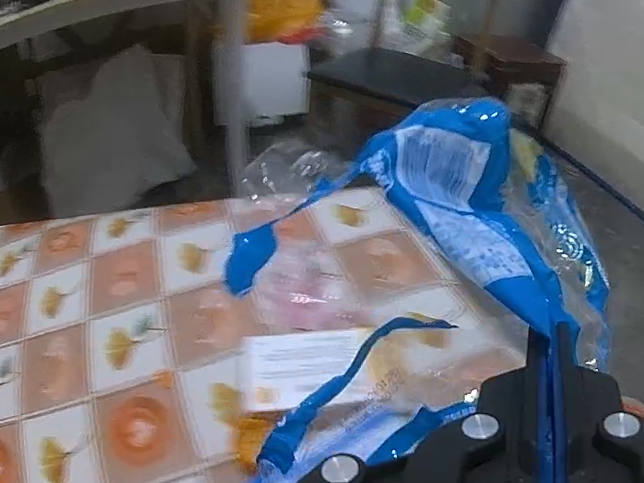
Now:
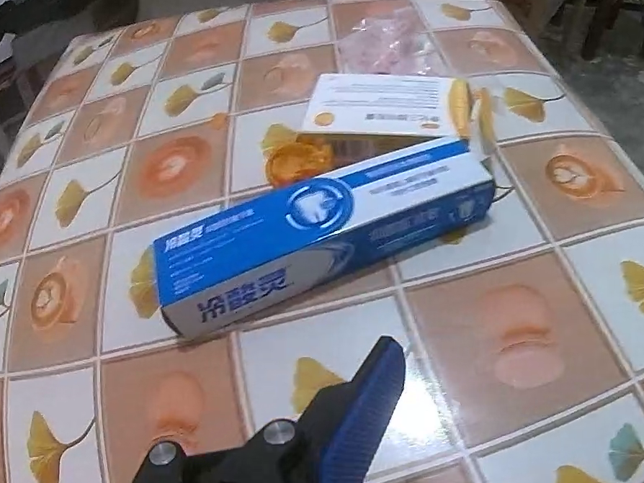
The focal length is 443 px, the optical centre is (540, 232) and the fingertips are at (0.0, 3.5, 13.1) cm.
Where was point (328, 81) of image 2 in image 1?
[257, 347]
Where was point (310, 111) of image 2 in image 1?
[249, 381]
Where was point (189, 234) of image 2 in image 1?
out of view
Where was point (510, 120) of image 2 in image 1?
[420, 352]
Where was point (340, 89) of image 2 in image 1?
[270, 357]
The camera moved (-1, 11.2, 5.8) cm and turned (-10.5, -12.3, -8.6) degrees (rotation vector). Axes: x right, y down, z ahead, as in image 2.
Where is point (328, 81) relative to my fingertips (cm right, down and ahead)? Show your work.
Same point in image 1: (257, 347)
Lens distortion: too large to triangulate
Estimated depth ≈ 27.9 cm
Right of the camera ≈ -15.3 cm
Down from the camera ≈ -10.8 cm
From the fingertips = (right, down, depth) − fingertips = (-15.3, -10.8, 27.9) − (0.0, 3.5, 13.1) = (-15.3, -14.3, 14.8) cm
Would closing now pinch that exact spot? no
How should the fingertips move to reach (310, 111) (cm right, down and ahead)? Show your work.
Same point in image 1: (249, 381)
Lens distortion: too large to triangulate
Estimated depth ≈ 25.6 cm
Right of the camera ≈ -15.1 cm
Down from the camera ≈ -8.0 cm
From the fingertips = (right, down, depth) − fingertips = (-15.1, -8.0, 25.6) − (0.0, 3.5, 13.1) = (-15.1, -11.5, 12.5) cm
Would closing now pinch that exact spot? no
